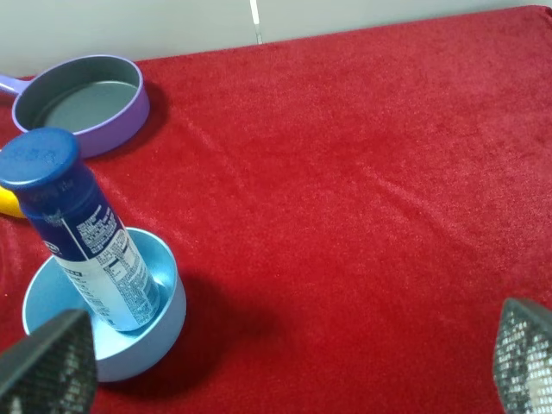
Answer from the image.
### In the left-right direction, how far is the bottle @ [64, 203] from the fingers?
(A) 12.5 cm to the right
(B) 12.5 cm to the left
(B) 12.5 cm to the left

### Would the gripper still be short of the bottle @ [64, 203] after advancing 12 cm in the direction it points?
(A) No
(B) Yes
(B) Yes

